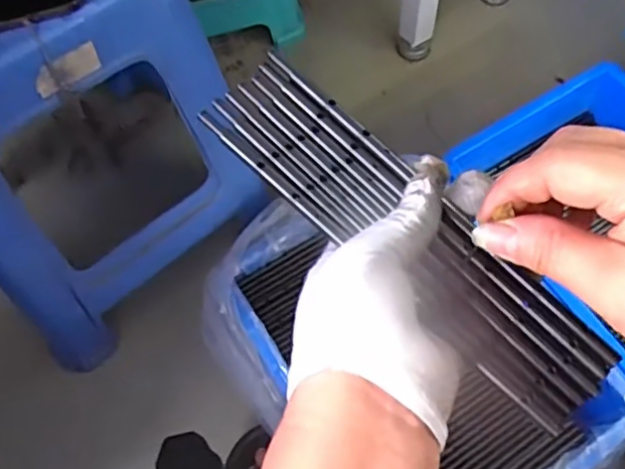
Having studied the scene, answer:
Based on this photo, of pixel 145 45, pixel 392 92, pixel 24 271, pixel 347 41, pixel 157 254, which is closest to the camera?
pixel 145 45

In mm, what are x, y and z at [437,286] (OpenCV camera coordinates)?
(59, 24, 292)

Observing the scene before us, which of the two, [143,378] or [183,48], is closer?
[183,48]

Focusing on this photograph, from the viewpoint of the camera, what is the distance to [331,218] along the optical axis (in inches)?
11.81

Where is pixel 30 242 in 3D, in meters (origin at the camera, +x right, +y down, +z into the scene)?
(-0.264, 0.008, 0.599)

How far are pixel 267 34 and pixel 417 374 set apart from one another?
88.2 centimetres

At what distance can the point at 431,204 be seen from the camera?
0.284 meters

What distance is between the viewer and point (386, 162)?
0.308 m

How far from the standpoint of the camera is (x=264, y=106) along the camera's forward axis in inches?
12.62

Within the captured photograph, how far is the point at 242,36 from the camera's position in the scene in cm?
102.4

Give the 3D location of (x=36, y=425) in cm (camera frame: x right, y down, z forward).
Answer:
(-32.6, 22.6, 75.7)

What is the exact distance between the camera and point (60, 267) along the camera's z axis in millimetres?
644

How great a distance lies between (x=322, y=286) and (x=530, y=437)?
19.18 inches

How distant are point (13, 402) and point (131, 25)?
1.569 ft

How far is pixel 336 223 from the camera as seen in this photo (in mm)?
298

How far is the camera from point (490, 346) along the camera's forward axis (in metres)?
0.286

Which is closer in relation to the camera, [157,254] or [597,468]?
[597,468]

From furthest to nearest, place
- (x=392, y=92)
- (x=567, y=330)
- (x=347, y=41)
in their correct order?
(x=347, y=41), (x=392, y=92), (x=567, y=330)

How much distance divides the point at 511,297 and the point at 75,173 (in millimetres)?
795

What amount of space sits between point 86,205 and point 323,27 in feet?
1.622

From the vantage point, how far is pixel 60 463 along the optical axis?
0.751m

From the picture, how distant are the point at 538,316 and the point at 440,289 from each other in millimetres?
46

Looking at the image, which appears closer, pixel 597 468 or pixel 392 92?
pixel 597 468
